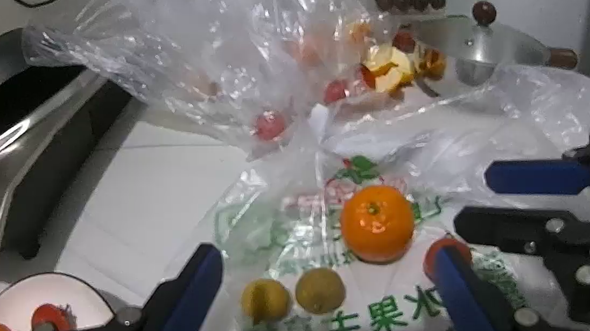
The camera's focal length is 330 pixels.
> What's the distance from my viewpoint to the orange @ (376,223)?
Roughly 7.0 inches
> camera to the plastic bag @ (218,22) distance pls
Roughly 10.1 inches
> What width must the gripper clear to close on the orange @ (376,223)?
Roughly 1.7 inches
> Distance from the plastic bag @ (218,22) to the small yellow fruit @ (266,301)?
Roughly 8.9 inches
> Find the distance between the small yellow fruit @ (266,301) and the camera.
Roughly 6.4 inches
